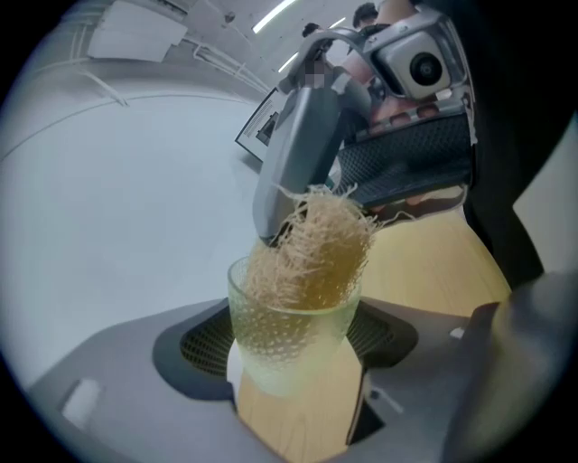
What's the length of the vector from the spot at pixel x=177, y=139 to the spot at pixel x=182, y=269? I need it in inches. 28.4 inches
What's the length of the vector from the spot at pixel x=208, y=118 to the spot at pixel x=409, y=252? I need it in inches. 58.3 inches
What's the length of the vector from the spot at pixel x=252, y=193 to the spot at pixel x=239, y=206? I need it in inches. 6.3 inches
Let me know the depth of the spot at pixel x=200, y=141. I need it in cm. 67.3 centimetres
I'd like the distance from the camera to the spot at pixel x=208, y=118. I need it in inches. 33.4 inches
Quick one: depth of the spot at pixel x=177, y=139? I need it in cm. 54.7 centimetres
